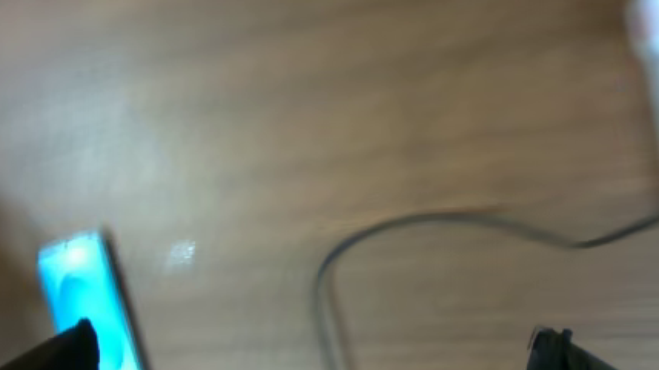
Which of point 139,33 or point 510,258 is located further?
point 139,33

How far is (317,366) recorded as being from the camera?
37.9 cm

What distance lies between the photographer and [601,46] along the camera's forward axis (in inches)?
12.77

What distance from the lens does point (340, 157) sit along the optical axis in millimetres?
364

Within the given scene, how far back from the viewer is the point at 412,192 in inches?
14.00

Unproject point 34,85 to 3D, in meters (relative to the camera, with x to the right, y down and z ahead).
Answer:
(-0.253, -0.086, 0.414)

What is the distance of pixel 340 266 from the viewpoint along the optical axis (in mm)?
370

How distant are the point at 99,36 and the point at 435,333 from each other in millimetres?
351

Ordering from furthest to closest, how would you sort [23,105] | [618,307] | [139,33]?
[23,105]
[139,33]
[618,307]

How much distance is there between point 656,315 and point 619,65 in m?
0.164

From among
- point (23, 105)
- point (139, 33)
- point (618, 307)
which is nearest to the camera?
point (618, 307)

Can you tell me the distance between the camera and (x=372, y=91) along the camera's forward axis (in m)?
0.356

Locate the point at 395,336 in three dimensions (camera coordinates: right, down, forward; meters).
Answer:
(0.048, 0.110, 0.365)

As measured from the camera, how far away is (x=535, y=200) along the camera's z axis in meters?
0.340

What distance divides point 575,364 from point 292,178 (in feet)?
0.989

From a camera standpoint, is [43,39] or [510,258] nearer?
[510,258]

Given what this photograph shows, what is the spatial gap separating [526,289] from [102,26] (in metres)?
0.381

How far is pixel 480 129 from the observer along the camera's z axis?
1.127 ft

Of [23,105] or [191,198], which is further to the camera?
[23,105]

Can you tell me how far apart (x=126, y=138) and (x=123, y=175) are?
3.0cm

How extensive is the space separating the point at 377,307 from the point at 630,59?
0.237 m

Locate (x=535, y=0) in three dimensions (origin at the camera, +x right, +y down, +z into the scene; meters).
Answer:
(0.136, -0.123, 0.330)

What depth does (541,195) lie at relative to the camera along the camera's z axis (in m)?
0.338
